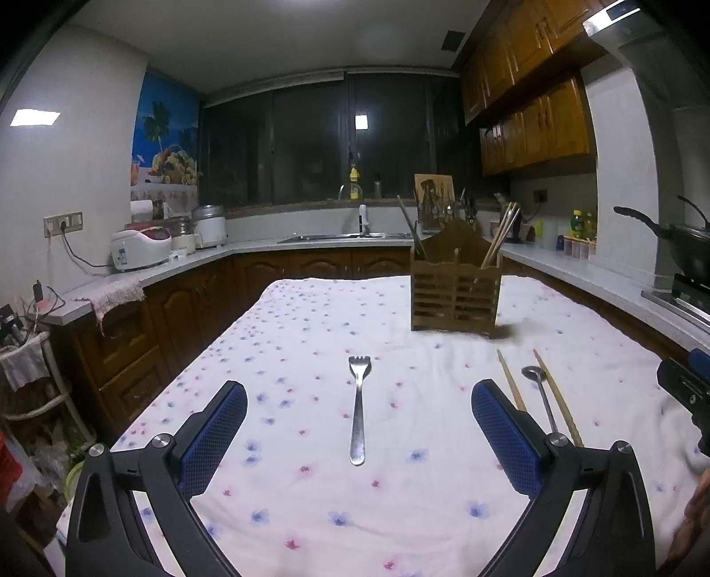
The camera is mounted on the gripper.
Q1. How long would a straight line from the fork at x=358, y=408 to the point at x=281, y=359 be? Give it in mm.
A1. 143 mm.

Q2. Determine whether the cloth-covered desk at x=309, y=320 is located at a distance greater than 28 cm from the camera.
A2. Yes.

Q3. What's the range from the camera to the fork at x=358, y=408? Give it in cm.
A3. 26.7 cm.

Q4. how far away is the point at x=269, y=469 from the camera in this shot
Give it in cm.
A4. 19.4 cm.

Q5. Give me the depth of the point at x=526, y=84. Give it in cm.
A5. 94.5 cm.

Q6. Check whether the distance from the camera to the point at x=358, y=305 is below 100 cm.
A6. Yes.

